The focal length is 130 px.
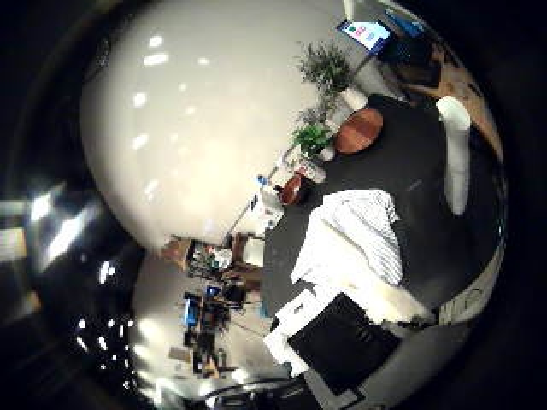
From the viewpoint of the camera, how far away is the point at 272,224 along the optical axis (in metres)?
0.892

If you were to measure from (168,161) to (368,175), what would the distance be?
142.0cm

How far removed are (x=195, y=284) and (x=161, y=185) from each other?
5020 millimetres

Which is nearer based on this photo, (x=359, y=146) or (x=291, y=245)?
(x=359, y=146)

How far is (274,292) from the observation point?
1.974 ft

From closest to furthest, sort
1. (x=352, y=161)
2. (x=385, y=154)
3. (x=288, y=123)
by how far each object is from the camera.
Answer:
(x=385, y=154), (x=352, y=161), (x=288, y=123)

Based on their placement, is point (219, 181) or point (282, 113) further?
point (219, 181)

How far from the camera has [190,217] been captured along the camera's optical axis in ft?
5.140

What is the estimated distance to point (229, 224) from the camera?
1615 millimetres

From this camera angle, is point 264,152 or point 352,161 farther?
point 264,152

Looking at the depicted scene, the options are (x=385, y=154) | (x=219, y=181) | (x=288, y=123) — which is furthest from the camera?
(x=219, y=181)

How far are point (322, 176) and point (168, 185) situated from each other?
1462 mm

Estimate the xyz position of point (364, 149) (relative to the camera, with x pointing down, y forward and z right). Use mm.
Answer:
(-226, 447, 391)

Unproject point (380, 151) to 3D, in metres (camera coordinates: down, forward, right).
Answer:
(-0.196, 0.374, 0.408)

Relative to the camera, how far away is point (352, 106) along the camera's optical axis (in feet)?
1.584

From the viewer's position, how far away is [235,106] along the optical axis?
641mm

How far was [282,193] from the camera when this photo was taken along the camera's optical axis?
0.795 metres

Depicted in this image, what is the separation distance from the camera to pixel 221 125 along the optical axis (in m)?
0.731

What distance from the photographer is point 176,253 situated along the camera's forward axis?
5.893 ft

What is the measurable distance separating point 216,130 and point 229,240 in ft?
4.668

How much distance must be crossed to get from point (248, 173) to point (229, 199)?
391 mm

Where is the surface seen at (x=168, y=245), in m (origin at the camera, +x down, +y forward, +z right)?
(0.755, 1.831, -1.853)

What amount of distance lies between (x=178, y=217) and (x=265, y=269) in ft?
5.061
